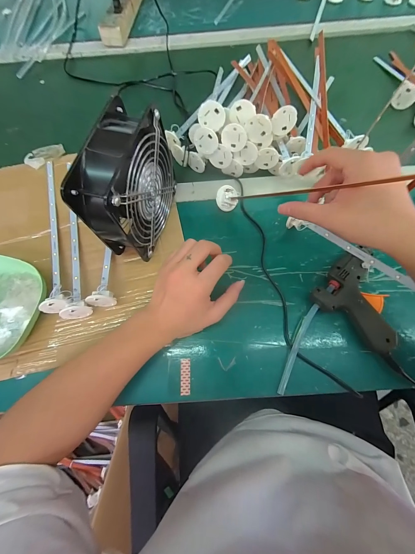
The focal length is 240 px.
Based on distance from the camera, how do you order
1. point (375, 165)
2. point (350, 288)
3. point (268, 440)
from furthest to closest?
point (268, 440), point (350, 288), point (375, 165)

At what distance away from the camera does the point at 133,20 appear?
0.61 metres

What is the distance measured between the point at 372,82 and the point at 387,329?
0.53 meters

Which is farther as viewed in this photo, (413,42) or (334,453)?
(413,42)

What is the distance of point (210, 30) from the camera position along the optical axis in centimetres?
58.9

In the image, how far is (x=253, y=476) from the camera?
0.33 m

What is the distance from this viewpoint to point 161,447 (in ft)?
2.23

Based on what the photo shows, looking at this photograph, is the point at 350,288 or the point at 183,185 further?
the point at 183,185

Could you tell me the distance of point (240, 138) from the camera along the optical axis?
0.36m

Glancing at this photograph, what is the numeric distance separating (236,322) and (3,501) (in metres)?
0.28

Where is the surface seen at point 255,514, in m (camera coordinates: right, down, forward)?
(0.055, 0.272, 0.274)

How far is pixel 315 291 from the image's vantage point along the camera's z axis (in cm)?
31.6

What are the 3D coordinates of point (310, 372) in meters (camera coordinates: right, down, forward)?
(0.133, 0.123, 0.308)

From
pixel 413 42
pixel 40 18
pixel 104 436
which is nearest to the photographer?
pixel 413 42

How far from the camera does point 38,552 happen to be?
19.0cm

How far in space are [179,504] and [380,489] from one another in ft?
0.83

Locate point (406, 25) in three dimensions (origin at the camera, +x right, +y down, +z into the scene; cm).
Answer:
(49.0, -61.9, 58.7)

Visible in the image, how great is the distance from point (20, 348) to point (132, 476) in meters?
0.29

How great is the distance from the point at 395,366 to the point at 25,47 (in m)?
1.00

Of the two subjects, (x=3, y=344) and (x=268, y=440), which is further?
(x=268, y=440)

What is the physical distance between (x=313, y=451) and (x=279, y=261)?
0.31m

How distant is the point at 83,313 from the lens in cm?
32.5

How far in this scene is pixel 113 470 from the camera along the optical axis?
1.974 ft
